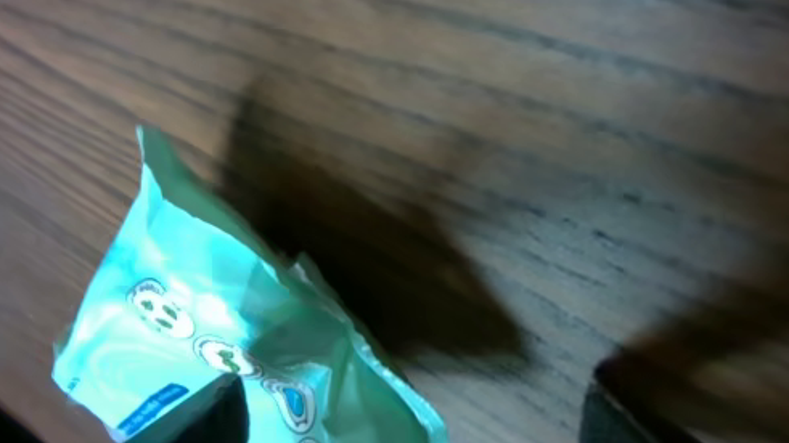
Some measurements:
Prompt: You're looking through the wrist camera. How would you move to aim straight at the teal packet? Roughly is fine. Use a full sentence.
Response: To aim the arm at the teal packet, jog it 38 mm left and 16 mm up.

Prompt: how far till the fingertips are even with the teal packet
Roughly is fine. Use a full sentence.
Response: Along the tool axis, the teal packet sits beyond the tool tip by 6 mm.

